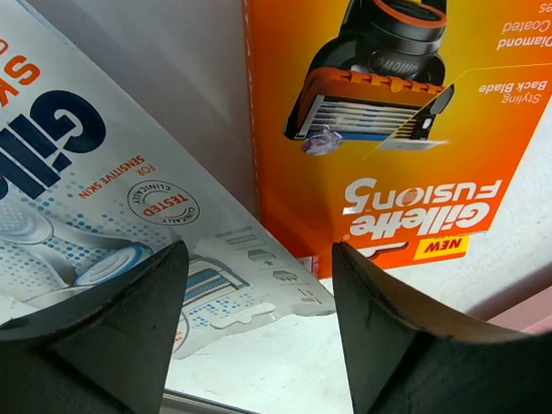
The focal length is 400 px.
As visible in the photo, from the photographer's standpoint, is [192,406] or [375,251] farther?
[192,406]

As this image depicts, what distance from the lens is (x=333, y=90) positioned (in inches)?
4.50

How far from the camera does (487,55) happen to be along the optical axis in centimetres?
11.5

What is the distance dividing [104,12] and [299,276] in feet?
0.36

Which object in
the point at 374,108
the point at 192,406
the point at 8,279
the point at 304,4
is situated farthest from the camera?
the point at 192,406

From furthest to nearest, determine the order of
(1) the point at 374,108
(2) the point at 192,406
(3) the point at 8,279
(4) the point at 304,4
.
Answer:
(2) the point at 192,406 → (3) the point at 8,279 → (1) the point at 374,108 → (4) the point at 304,4

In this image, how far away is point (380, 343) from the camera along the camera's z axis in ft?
0.27

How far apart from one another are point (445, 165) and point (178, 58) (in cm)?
9.9

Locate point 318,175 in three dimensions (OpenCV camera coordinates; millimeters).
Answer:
(15, -11, 135)

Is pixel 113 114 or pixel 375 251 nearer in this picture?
pixel 113 114

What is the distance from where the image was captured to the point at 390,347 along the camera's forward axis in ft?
0.25

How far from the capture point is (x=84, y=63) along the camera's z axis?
0.10 m

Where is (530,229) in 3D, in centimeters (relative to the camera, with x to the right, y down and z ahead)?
(14.3, 1.2, 22.0)

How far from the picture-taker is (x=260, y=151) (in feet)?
0.41

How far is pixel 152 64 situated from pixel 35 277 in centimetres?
9.1

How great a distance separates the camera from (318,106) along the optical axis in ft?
0.38

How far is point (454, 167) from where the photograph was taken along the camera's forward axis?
0.472ft

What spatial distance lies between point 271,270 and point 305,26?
0.09 m

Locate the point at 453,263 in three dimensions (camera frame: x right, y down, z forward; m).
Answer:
(0.102, 0.032, 0.228)

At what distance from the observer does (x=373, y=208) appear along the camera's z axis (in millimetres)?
151

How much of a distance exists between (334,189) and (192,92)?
0.06 meters

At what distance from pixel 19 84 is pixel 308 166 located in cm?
8.4
